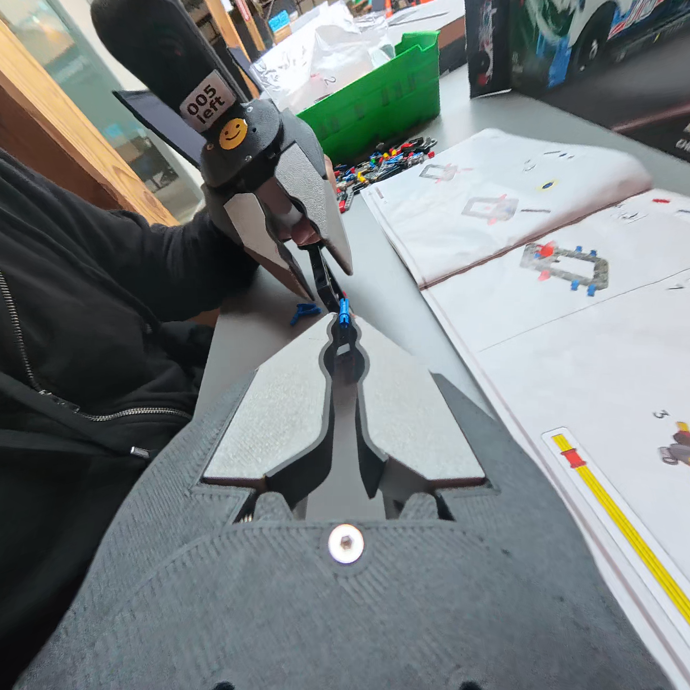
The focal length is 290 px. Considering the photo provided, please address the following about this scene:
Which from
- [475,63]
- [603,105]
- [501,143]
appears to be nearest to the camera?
[603,105]

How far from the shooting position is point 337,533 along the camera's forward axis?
5.2 centimetres

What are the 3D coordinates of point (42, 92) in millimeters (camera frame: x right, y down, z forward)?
(-719, -600, 687)

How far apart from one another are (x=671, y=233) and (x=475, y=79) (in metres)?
0.457

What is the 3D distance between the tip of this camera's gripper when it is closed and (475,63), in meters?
0.573

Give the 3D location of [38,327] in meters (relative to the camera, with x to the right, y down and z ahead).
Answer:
(-0.264, -0.015, 0.250)

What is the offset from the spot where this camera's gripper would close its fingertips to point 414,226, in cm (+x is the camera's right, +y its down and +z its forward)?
(7.8, -11.8, 17.0)

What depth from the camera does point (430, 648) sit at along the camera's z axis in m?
0.039

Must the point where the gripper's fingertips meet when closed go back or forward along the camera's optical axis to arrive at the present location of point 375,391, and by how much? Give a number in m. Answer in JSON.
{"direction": "back", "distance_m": 0.065}

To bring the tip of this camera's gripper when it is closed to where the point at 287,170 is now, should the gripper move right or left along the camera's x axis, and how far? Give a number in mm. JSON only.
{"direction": "left", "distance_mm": 39}

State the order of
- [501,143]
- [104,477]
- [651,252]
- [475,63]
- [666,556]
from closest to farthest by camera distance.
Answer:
1. [666,556]
2. [651,252]
3. [104,477]
4. [501,143]
5. [475,63]

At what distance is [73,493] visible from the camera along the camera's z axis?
0.711ft

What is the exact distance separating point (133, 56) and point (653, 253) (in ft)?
1.092

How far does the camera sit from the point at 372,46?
581mm

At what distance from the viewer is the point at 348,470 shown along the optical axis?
0.188 m

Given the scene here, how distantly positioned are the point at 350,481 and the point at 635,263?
0.236 metres

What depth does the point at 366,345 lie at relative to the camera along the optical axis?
0.359ft

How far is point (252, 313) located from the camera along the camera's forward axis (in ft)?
1.167

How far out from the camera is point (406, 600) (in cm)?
4.3

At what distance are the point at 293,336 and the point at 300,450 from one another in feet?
0.759

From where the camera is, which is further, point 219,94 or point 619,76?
point 619,76

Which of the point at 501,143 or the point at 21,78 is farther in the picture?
the point at 21,78

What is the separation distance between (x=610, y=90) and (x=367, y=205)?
0.265 m

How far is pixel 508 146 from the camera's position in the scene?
35.2 centimetres

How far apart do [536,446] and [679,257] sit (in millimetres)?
159

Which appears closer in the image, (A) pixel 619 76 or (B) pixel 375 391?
(B) pixel 375 391

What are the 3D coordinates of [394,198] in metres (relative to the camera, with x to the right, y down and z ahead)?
(0.066, -0.197, 0.389)
